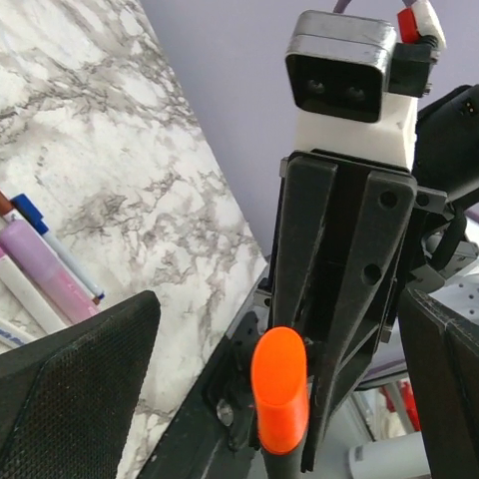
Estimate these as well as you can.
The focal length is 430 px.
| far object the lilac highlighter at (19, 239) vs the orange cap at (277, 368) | The lilac highlighter. |
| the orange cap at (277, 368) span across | 15 millimetres. |
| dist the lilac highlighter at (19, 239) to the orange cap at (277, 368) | 271 millimetres. |
